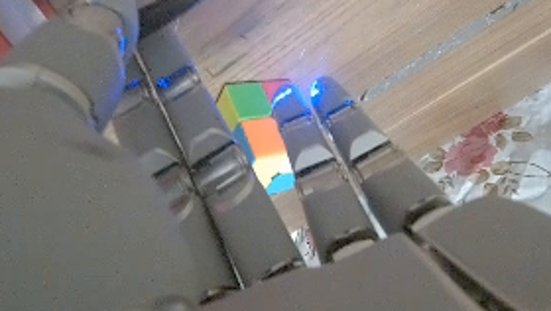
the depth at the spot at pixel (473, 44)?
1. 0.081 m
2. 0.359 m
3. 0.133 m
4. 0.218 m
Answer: 2. 0.359 m
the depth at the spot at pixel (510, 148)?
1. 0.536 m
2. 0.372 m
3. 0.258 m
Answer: 1. 0.536 m
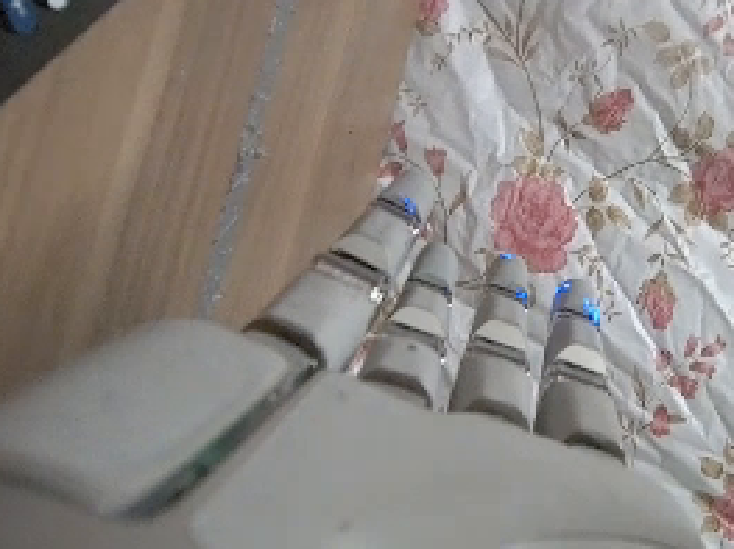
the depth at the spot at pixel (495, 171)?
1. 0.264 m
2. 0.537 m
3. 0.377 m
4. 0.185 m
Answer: 2. 0.537 m
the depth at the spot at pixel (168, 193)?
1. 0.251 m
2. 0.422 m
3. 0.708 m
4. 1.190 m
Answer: 1. 0.251 m
